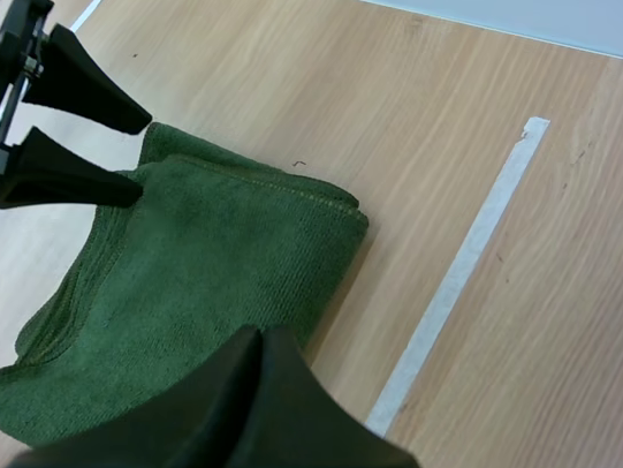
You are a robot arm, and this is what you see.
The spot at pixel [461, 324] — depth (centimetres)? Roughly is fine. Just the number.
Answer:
24
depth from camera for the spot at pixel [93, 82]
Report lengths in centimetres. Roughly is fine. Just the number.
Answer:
29
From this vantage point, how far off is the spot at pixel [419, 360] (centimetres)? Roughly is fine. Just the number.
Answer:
24
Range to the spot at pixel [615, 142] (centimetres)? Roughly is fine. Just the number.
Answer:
25
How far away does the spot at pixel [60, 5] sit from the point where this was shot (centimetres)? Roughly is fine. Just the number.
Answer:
48
